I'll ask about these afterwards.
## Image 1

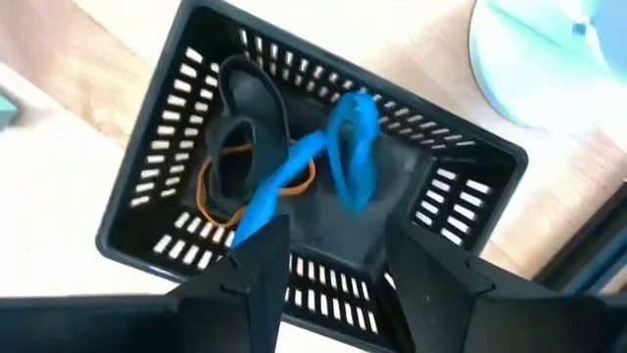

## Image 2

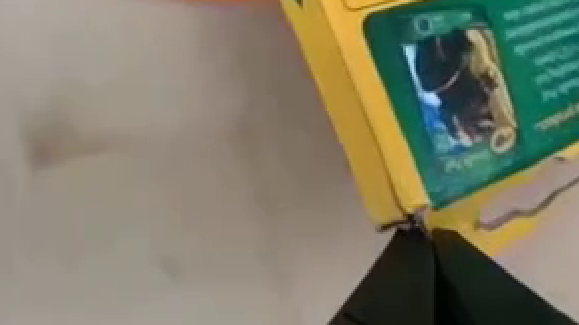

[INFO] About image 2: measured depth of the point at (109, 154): 14.8 cm.
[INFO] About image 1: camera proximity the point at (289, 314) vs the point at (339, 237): The point at (289, 314).
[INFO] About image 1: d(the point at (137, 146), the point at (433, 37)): 16.0 cm.
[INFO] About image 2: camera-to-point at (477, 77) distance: 10.9 cm.
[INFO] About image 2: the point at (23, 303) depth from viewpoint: 15.0 cm.
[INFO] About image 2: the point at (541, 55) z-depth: 11.6 cm.
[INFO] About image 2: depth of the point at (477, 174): 10.6 cm.
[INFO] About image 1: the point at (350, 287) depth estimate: 17.9 cm.
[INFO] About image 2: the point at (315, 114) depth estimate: 15.3 cm.
